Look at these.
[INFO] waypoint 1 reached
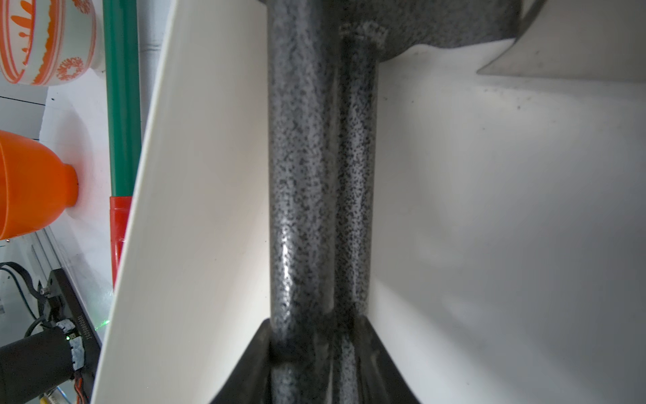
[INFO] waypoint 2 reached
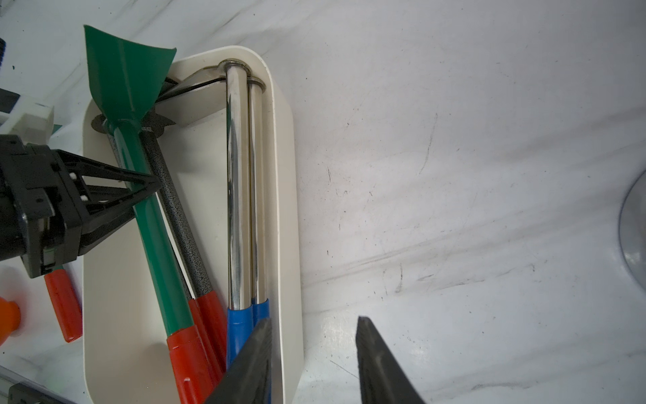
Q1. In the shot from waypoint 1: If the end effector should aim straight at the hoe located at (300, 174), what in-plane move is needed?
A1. 0.2 in left, 2.6 in up.

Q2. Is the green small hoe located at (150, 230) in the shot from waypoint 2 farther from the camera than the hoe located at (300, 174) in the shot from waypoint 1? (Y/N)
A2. Y.

